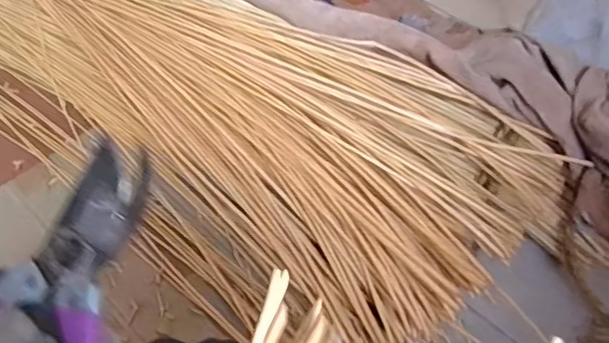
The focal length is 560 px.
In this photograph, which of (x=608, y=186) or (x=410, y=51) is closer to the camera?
(x=608, y=186)

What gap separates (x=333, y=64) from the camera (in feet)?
3.21

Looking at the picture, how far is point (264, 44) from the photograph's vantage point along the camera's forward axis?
0.97 metres

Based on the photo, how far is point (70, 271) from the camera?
8.43 inches

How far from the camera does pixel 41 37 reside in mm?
1096

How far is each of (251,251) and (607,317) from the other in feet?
1.76

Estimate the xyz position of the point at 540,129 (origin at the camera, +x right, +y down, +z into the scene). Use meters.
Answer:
(0.362, -0.065, 0.893)

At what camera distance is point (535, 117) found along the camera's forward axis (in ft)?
2.94

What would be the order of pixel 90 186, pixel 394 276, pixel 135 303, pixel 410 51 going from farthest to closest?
pixel 410 51 → pixel 135 303 → pixel 394 276 → pixel 90 186

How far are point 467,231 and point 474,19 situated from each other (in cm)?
60.8

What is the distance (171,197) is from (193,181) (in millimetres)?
49

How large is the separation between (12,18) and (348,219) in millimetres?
848

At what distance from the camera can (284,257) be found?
83.0 centimetres

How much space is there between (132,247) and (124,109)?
0.26 metres

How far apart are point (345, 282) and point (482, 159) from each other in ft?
1.00

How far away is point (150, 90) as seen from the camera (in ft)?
3.18

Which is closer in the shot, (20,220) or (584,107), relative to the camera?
(584,107)

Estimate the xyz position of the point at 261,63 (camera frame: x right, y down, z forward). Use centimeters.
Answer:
(-7.7, -18.8, 96.0)

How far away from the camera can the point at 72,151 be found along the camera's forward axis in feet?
3.31

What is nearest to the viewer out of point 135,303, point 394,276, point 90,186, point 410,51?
point 90,186

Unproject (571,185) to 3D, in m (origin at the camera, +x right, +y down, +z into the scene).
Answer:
(0.395, 0.021, 0.862)

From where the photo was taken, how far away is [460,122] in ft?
3.16
